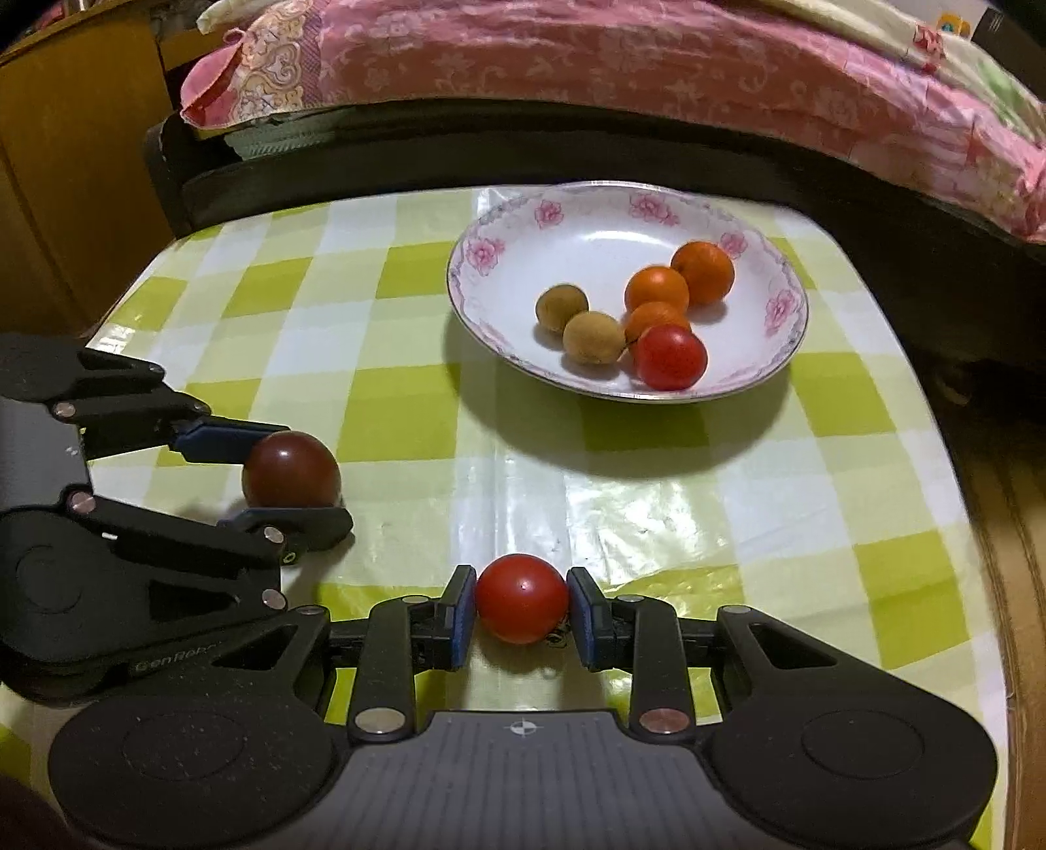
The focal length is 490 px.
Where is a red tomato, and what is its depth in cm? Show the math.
Position in the image: (522, 599)
Endpoints: (522, 554), (522, 645)
Apparent size = 645 - 554 = 91 px
Physical size ~ 2.7 cm
Distance = focal length * physical size / apparent size = 490 * 2.7 / 91 = 14.5 cm
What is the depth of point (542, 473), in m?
0.199
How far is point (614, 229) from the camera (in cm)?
27.2
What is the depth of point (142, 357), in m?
0.243
